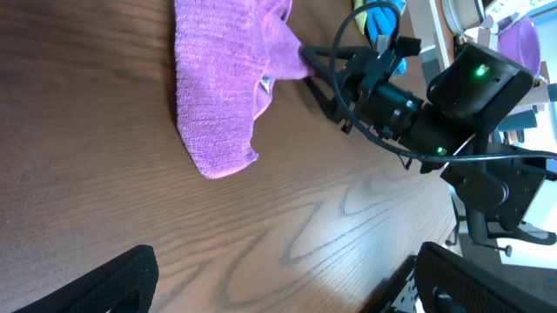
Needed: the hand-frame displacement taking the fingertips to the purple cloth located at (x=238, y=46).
Left 42mm; up 47mm; forward 235mm.

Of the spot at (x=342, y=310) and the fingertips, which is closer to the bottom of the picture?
The spot at (x=342, y=310).

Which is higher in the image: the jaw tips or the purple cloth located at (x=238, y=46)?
The purple cloth located at (x=238, y=46).

